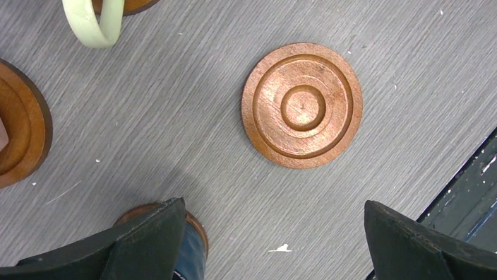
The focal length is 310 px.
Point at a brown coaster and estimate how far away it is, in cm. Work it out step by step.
Position in the image: (7, 88)
Edge pixels: (15, 68), (15, 182)
Apparent size = 182 - 68 = 114 px
True size ≈ 8.9 cm
Distance = focal length × true size / apparent size = 310 × 8.9 / 114 = 24.2 cm
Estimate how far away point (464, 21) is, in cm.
28.4
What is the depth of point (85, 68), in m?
0.243
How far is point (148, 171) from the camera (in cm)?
27.0
